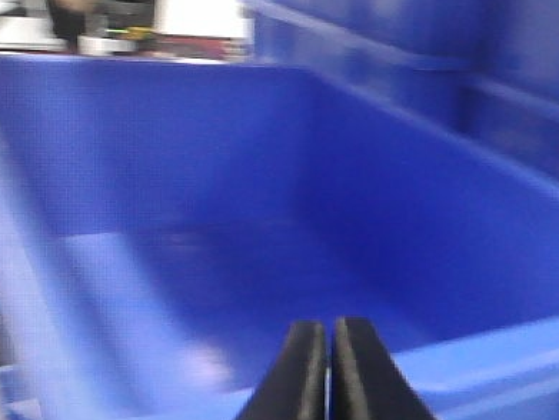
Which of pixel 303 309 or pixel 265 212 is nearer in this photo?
pixel 303 309

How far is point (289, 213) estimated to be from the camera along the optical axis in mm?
775

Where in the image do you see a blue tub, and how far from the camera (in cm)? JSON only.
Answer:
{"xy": [488, 223], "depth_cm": 51.9}

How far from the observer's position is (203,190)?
0.726 m

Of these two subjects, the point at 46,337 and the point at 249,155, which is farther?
the point at 249,155

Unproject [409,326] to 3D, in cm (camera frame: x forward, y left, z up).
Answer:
(59.0, -11.0, -9.9)

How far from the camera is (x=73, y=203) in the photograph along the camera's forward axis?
676mm

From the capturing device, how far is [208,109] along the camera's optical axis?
0.699 metres

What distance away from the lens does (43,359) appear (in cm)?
25.4

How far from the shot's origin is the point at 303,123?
74.6 centimetres

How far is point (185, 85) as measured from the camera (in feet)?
2.243

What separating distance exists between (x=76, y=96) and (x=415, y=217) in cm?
32.1

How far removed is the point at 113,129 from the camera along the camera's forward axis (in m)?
0.667

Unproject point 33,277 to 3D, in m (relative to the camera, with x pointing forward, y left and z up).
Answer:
(0.306, 0.103, -0.028)

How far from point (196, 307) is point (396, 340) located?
0.166 meters

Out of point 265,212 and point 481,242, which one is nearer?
point 481,242

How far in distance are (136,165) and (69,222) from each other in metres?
0.081

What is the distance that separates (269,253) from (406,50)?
279 millimetres
